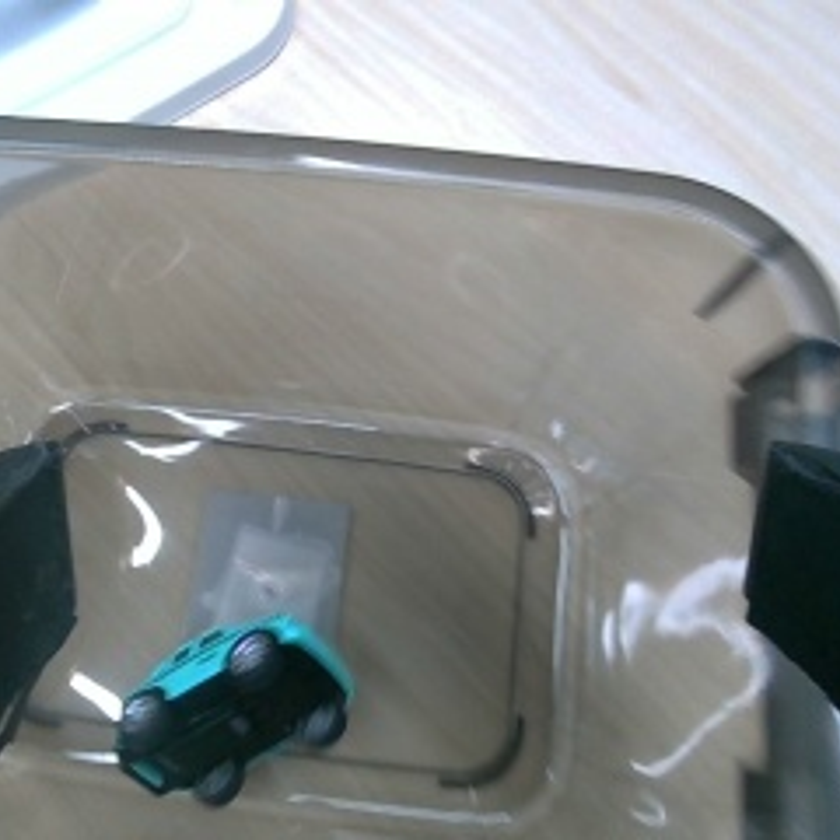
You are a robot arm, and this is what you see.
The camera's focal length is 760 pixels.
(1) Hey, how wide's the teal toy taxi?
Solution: In reality, the teal toy taxi is 3.8 cm wide.
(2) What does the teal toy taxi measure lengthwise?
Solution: The physical length of the teal toy taxi comes to roughly 6.6 cm.
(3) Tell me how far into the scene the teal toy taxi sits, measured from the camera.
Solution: The estimated depth of the teal toy taxi from the camera is 21.8 cm.
